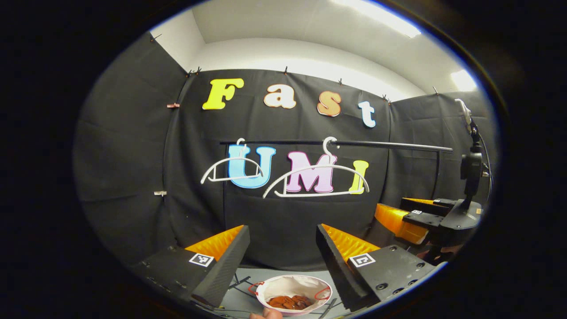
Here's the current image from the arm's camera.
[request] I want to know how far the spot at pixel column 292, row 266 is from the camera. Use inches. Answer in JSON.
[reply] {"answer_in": 38.3}
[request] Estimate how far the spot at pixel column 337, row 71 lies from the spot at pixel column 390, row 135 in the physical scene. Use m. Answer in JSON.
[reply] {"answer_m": 0.909}
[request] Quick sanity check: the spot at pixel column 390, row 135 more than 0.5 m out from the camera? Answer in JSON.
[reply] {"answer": true}
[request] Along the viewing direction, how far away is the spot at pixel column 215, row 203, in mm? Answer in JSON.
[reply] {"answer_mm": 908}
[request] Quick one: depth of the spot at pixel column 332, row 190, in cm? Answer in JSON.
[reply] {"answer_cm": 100.4}
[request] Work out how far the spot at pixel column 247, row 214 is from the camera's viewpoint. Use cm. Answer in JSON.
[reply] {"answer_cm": 93.2}
